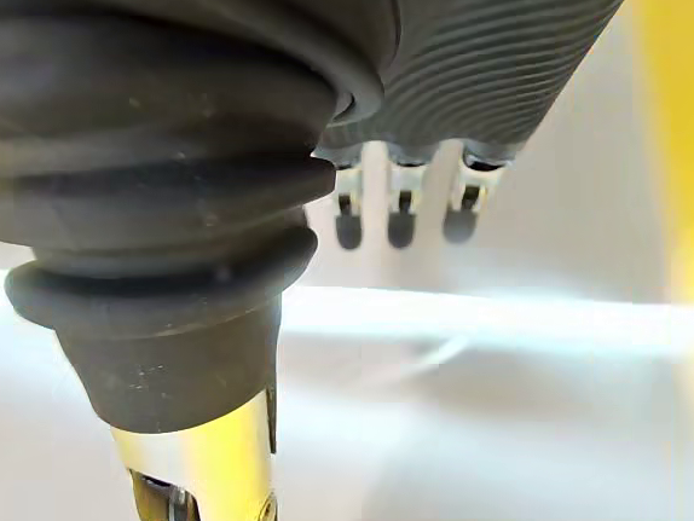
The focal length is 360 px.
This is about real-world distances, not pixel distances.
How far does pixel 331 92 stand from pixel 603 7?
51 millimetres

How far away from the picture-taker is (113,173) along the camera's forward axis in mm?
47

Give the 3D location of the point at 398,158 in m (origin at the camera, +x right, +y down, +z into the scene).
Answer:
(0.016, -0.032, 0.117)

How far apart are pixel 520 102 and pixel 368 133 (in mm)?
38

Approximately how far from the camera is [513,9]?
6.4cm

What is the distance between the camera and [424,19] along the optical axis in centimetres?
6.5

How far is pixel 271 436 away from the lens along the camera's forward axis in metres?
0.093

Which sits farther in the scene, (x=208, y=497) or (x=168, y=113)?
(x=208, y=497)

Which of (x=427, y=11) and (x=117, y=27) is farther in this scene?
(x=427, y=11)

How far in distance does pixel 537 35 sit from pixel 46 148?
79 millimetres

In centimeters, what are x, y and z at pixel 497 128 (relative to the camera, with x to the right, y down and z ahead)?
(3.9, -3.4, 9.5)

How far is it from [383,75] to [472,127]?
0.033 metres

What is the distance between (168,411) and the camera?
0.067 m

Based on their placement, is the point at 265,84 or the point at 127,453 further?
the point at 127,453

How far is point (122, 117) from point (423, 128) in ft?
0.237

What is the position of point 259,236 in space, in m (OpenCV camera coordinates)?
(-0.015, -0.004, 0.063)

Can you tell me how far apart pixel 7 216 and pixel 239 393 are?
0.047m

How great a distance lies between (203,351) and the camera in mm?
64

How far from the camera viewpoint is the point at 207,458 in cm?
7.5

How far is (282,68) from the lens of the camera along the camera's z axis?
0.172 feet

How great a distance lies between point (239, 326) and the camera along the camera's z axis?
6.6 centimetres
